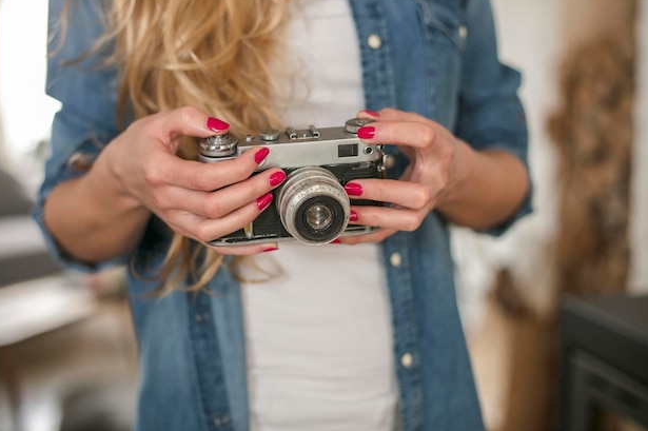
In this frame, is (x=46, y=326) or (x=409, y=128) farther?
(x=46, y=326)

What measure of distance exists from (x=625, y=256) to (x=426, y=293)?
40.5 inches

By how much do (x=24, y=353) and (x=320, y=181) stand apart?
3.10 metres

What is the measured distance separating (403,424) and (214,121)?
0.40m

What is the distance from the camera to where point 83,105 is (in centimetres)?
70

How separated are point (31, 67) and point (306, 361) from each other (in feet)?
14.0

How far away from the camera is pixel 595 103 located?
5.06 feet

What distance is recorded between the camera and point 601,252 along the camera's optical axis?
5.30 ft

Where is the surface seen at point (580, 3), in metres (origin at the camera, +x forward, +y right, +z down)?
(1.53, 0.61, -0.50)

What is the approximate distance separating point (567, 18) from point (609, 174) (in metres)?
0.39

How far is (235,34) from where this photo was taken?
0.64 metres

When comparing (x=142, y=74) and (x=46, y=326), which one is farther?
(x=46, y=326)

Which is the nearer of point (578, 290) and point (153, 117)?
point (153, 117)

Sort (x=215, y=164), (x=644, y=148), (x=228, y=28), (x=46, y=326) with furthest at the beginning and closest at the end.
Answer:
(x=46, y=326), (x=644, y=148), (x=228, y=28), (x=215, y=164)

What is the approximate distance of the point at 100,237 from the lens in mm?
695

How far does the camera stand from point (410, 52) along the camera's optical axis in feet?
2.36

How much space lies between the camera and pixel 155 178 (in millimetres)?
530

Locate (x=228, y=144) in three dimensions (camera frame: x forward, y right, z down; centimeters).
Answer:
(53, -8, -6)

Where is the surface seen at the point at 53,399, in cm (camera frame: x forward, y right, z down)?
(268, -113, 77)

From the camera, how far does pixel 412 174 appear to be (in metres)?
0.59

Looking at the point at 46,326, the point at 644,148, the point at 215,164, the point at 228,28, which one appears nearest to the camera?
the point at 215,164

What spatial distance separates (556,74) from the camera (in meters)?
1.58

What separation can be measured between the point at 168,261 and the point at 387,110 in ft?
0.95
